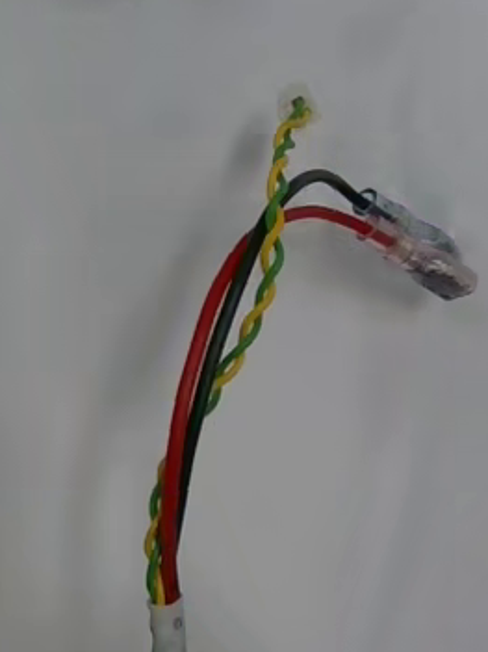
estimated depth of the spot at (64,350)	5.4 in
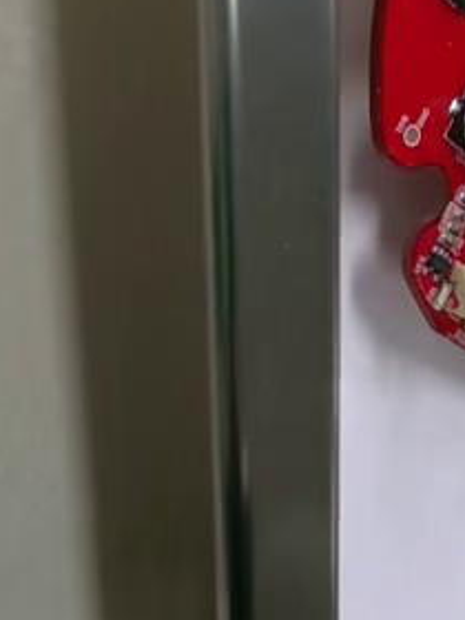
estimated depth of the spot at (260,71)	2.7 in
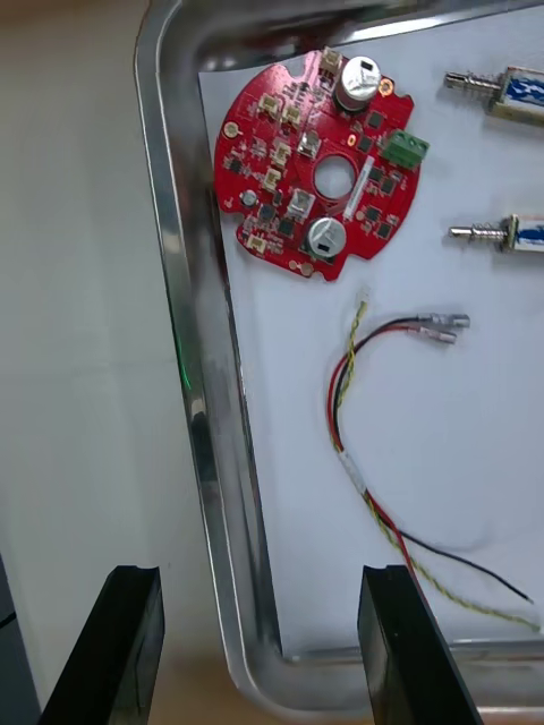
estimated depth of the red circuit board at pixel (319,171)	7.9 in
